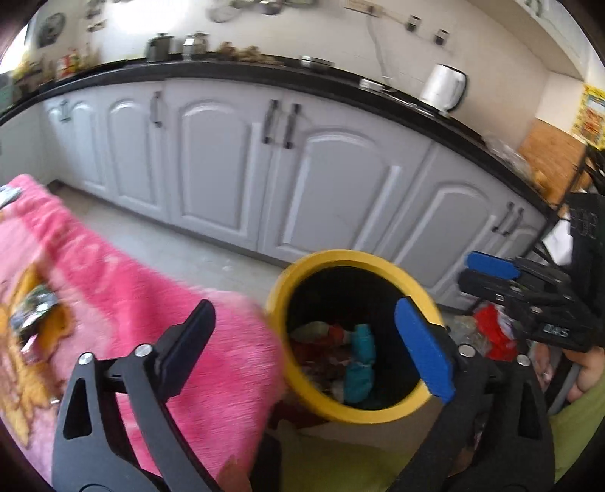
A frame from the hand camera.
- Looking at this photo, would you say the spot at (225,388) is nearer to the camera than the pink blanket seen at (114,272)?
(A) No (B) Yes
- B
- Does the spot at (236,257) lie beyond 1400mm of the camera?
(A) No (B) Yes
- A
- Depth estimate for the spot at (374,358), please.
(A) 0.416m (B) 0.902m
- A
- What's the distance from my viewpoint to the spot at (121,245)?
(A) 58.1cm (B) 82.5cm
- B
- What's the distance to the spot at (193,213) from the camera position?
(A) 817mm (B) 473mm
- A
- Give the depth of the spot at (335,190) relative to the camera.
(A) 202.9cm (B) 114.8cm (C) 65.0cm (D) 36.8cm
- C
